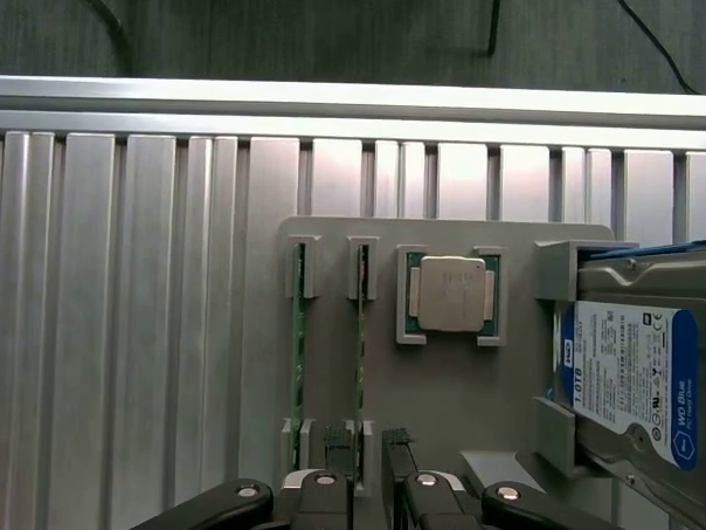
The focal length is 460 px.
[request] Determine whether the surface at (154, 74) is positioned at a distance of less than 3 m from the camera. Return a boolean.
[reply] true
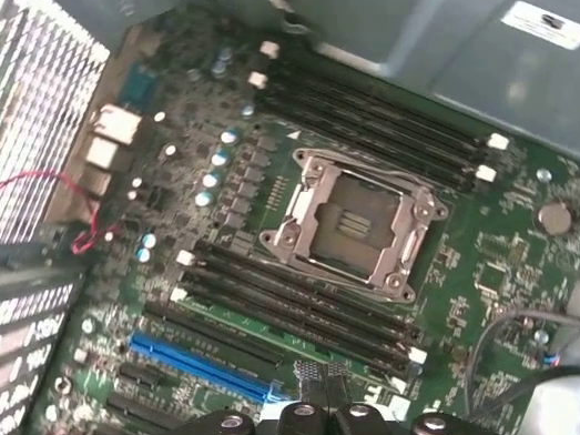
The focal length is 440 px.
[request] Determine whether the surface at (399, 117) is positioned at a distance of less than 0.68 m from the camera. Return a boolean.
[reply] true
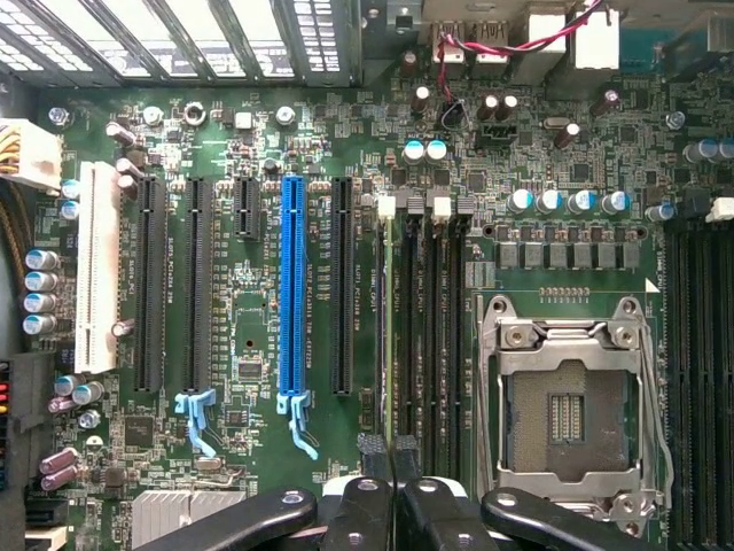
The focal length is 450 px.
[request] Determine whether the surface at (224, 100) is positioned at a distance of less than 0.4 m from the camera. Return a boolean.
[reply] true
